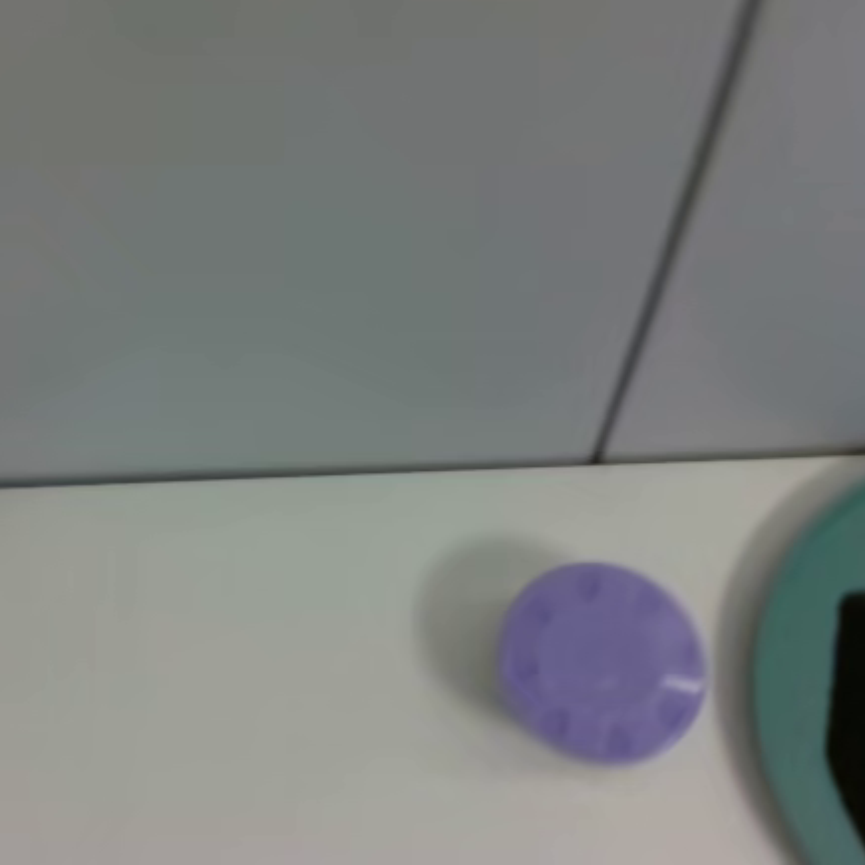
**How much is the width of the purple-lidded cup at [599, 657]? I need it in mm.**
72

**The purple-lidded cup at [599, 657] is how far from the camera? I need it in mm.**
427

